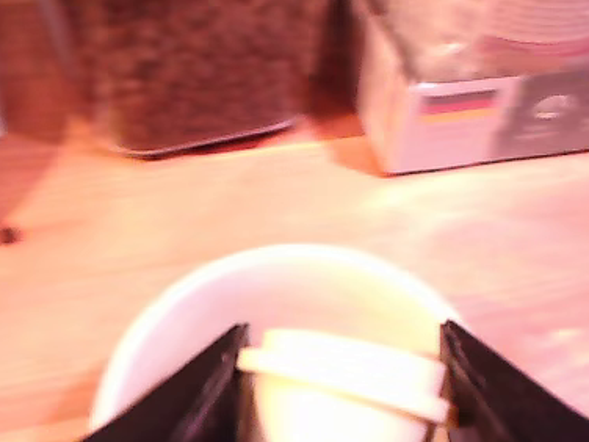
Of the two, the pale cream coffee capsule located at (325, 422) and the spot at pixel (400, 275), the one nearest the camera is the pale cream coffee capsule located at (325, 422).
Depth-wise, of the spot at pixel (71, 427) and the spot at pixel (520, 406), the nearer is the spot at pixel (520, 406).
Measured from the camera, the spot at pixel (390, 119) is 252 millimetres away.
